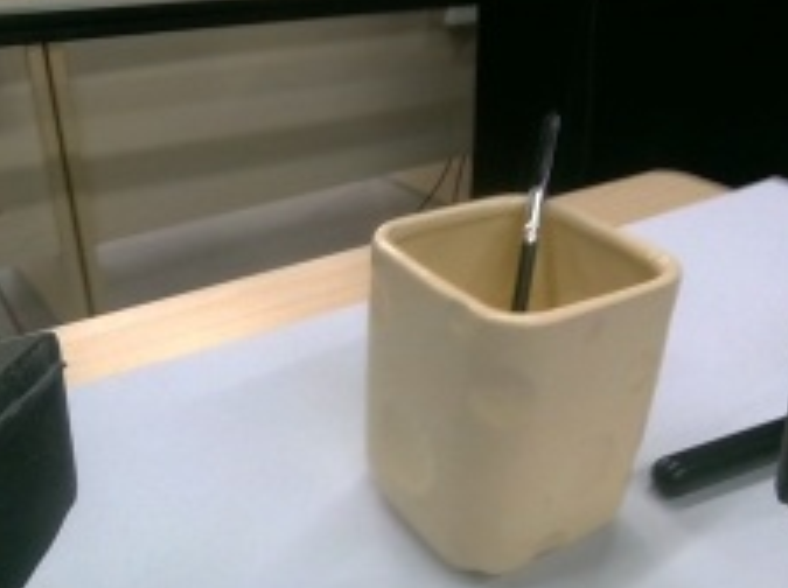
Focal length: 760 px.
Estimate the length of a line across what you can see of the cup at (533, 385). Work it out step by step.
True span ≈ 9.5 cm
Edges: (369, 385), (653, 385)
Apparent span = 653 − 369 = 284 px
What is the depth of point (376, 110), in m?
1.755
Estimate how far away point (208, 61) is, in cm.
146.0
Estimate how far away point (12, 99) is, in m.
1.278
